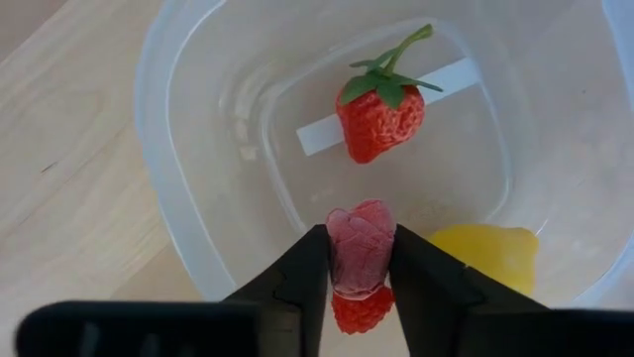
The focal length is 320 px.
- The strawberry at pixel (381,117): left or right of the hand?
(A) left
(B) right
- B
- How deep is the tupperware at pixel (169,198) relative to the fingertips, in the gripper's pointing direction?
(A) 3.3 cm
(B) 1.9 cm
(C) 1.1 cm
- A
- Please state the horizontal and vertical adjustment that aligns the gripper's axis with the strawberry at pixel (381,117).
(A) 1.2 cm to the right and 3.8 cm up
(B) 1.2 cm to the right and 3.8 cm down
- A
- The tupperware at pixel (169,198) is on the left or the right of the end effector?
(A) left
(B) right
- A
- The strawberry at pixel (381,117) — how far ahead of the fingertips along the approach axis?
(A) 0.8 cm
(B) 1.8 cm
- B
